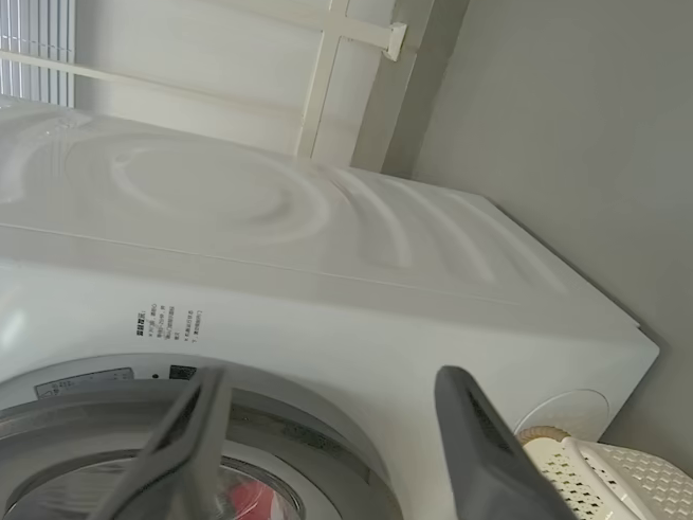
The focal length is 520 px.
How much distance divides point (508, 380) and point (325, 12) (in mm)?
909

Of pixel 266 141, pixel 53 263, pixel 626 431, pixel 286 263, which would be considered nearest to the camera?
pixel 53 263

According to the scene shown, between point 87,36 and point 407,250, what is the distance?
0.904 meters

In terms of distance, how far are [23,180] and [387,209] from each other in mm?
406

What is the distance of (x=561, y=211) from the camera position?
2.386 ft

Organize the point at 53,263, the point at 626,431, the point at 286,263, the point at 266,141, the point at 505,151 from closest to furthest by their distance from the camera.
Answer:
1. the point at 53,263
2. the point at 286,263
3. the point at 626,431
4. the point at 505,151
5. the point at 266,141

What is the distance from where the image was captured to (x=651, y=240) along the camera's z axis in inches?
23.01

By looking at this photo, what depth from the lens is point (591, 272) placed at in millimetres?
656

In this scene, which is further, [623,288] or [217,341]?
[623,288]

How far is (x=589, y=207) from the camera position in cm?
67.9

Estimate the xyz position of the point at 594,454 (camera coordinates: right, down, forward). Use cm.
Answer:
(21.3, 16.8, 44.7)

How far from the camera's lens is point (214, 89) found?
3.845 ft

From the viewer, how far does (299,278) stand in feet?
1.452

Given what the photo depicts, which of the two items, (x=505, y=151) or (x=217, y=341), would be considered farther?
(x=505, y=151)

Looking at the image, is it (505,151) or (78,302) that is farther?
(505,151)

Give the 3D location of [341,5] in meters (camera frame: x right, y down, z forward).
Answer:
(-0.012, -0.528, 1.119)

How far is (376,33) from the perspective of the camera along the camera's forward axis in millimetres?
1156

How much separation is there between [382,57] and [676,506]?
1069 mm

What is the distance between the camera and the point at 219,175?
2.021 ft

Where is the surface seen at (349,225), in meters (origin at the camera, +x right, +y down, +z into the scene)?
(0.003, -0.038, 0.585)

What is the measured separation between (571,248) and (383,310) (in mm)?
373

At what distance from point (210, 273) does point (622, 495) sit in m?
0.371

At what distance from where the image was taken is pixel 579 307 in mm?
558
